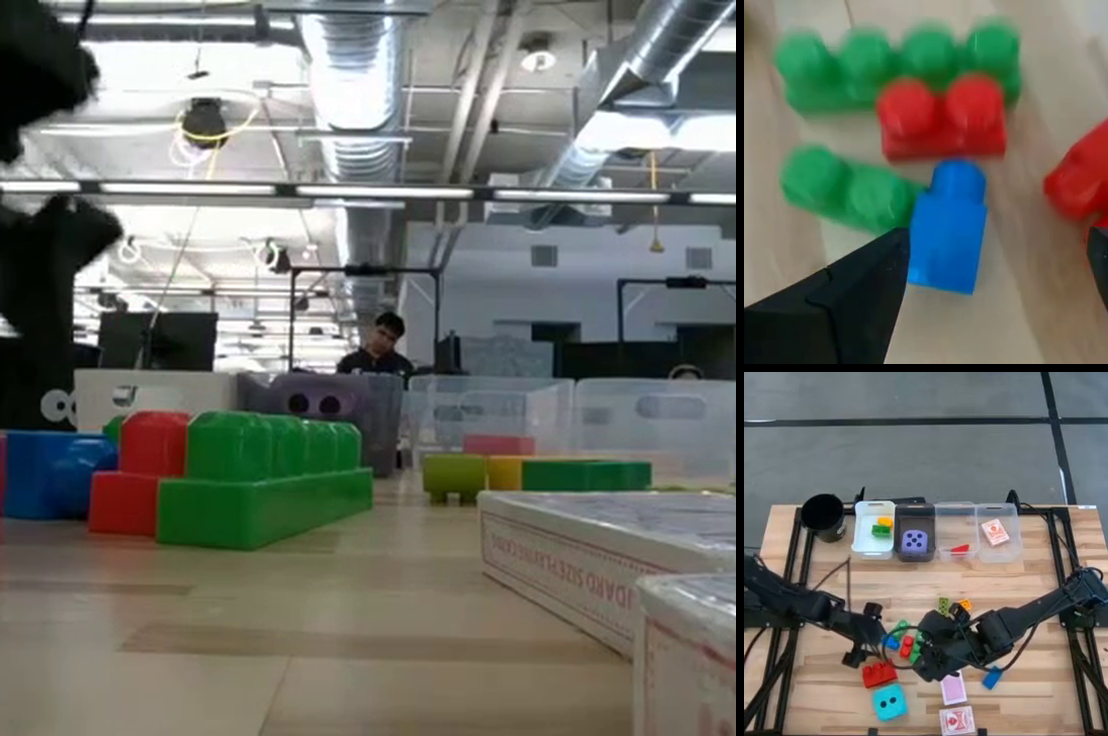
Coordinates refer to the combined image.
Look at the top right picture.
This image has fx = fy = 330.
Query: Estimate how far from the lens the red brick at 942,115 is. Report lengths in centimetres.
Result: 16 centimetres
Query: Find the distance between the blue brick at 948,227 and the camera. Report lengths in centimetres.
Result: 14 centimetres
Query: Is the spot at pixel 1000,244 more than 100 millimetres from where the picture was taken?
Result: Yes
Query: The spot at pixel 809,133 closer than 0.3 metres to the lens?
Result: Yes
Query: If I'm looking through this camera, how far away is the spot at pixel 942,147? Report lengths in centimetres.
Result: 16 centimetres
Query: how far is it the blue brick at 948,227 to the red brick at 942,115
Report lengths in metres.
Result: 0.05 metres
